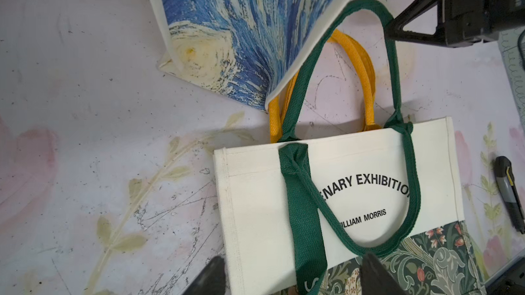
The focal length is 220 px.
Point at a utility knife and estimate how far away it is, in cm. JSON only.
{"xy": [509, 197], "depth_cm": 42.9}
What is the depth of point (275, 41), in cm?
20.7
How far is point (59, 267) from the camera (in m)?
0.206
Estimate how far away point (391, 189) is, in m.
0.308
